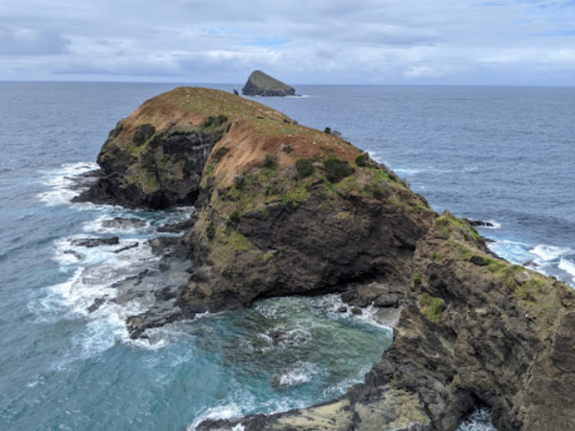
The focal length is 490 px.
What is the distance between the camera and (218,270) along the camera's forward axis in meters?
55.0

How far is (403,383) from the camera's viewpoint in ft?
122

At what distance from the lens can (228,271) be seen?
54787 millimetres

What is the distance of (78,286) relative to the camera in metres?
58.6

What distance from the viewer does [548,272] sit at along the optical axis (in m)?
60.9

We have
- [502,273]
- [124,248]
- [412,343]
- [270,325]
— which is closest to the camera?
[502,273]

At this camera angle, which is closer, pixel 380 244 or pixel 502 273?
pixel 502 273

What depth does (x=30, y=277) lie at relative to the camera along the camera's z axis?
61.1 meters

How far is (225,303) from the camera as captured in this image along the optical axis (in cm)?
5369

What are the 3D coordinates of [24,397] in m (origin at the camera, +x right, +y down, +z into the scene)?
(-21.41, 14.85, 39.68)

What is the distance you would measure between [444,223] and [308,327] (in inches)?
678

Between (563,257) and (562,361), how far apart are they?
45200mm

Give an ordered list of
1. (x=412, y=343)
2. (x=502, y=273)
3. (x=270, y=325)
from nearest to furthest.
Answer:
(x=502, y=273), (x=412, y=343), (x=270, y=325)

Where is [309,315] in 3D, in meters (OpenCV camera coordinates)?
(2.36, 10.59, 51.34)

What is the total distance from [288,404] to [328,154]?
33.4m

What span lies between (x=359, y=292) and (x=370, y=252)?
16.3 feet

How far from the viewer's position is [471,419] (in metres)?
34.8

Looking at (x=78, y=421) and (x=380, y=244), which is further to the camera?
(x=380, y=244)

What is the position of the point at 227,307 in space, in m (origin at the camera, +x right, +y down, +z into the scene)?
(-6.62, 10.08, 53.47)

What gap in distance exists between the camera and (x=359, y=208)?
185 ft

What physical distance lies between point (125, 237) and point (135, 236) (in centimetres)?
152

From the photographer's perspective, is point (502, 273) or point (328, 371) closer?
point (502, 273)

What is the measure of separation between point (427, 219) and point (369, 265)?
852 cm
